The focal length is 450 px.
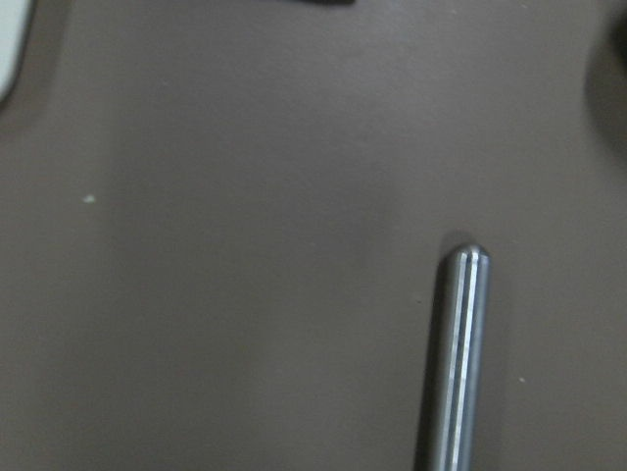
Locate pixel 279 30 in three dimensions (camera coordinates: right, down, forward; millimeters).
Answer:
(-21, -123, 274)

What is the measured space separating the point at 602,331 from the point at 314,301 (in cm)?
18.3

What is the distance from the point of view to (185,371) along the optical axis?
0.264m

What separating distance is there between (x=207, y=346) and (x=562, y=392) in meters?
0.220

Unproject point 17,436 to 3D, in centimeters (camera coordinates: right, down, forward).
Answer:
(-16.9, 11.5, 25.6)

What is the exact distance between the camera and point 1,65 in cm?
25.8

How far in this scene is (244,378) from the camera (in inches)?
10.49

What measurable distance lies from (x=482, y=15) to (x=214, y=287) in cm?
23.7

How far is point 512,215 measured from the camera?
0.925 feet

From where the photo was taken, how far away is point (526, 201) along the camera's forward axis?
11.14 inches

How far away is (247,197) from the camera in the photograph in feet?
0.886

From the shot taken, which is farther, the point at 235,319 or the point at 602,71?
the point at 602,71

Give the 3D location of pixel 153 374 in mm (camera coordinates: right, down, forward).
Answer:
(-93, 81, 262)

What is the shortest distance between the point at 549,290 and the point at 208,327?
0.210m

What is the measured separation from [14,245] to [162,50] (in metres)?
0.142

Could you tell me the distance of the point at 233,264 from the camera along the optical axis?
0.268 m

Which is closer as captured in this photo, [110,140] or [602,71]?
[110,140]

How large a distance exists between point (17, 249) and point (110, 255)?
0.052 meters

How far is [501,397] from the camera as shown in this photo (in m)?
0.278

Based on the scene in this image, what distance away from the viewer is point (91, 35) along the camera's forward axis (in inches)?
10.44
